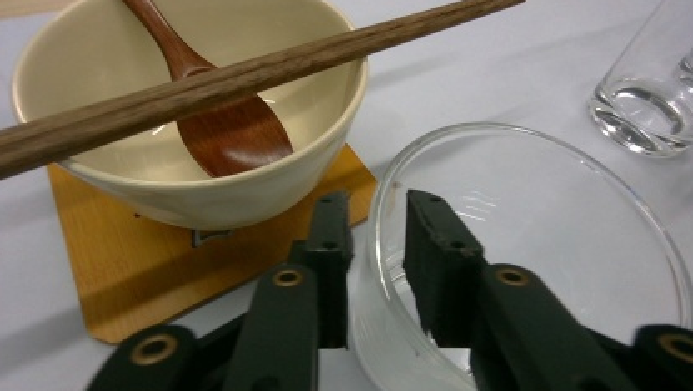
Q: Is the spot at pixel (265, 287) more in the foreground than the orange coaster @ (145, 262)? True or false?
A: True.
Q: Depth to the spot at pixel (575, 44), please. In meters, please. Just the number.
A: 0.285
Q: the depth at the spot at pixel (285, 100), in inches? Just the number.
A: 7.5
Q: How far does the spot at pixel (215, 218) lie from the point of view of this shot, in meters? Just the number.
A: 0.125
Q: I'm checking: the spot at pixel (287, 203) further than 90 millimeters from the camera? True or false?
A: True.
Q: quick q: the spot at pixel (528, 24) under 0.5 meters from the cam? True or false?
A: True.
